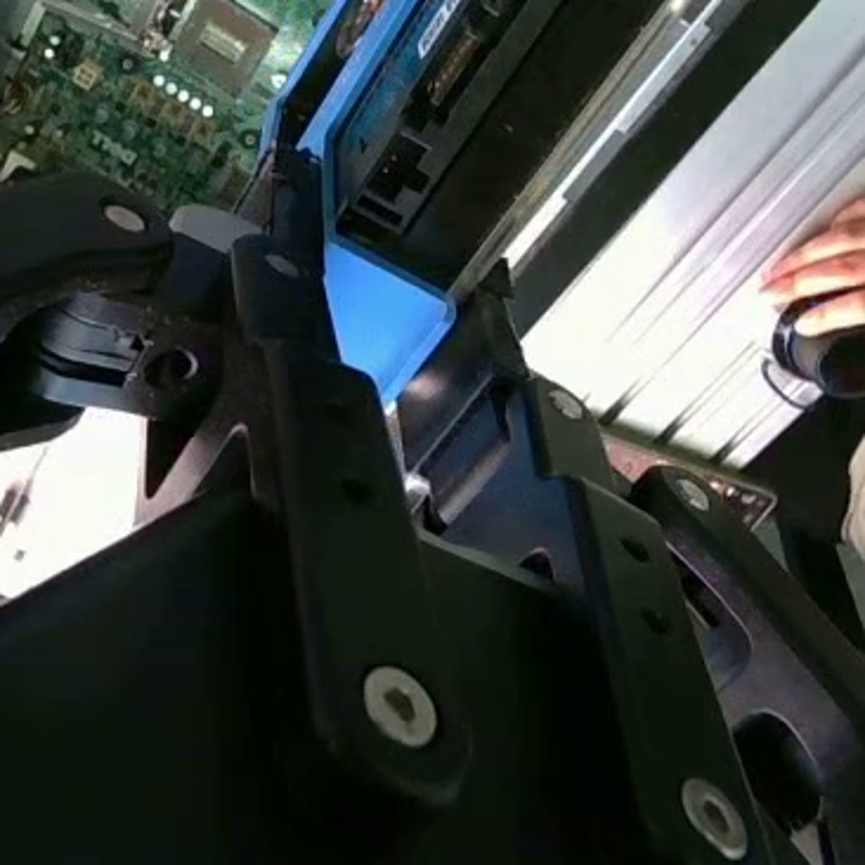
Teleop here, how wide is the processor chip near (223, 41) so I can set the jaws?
Approx. 4.2 centimeters
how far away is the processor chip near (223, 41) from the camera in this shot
Approx. 48.0 centimeters
